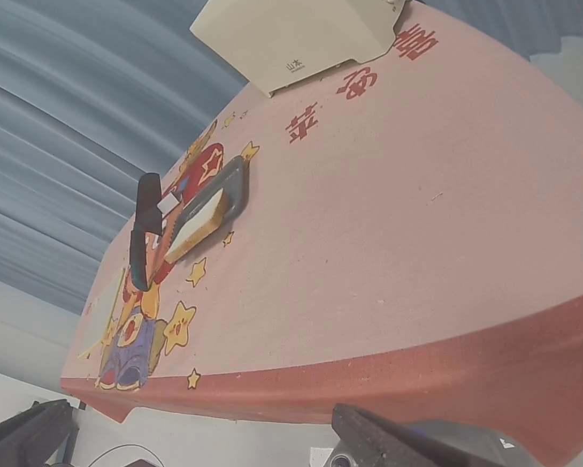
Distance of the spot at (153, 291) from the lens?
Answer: That's 37.8 centimeters.
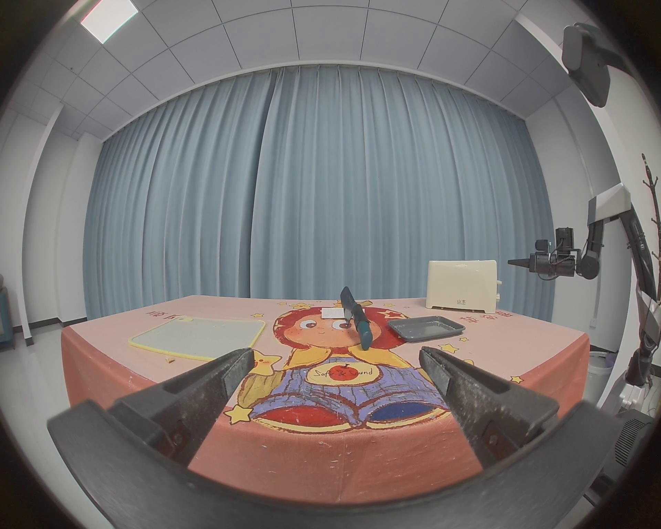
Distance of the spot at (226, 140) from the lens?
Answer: That's 118.3 centimeters.
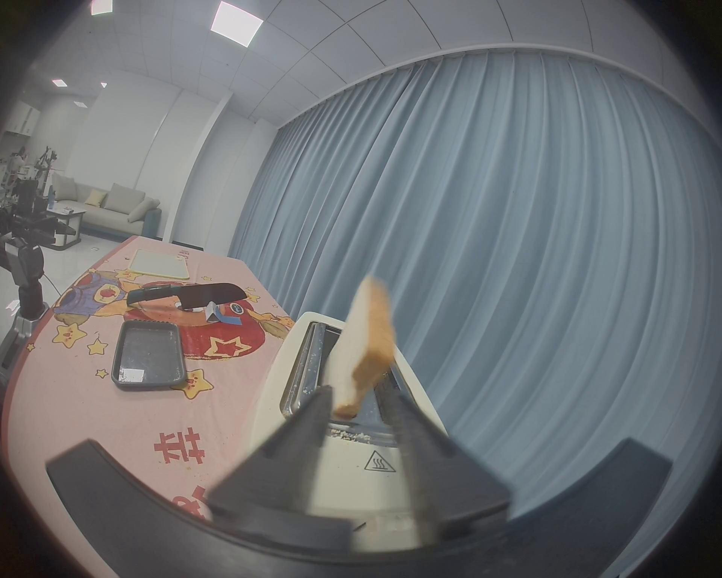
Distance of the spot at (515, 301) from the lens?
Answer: That's 56.7 centimeters.
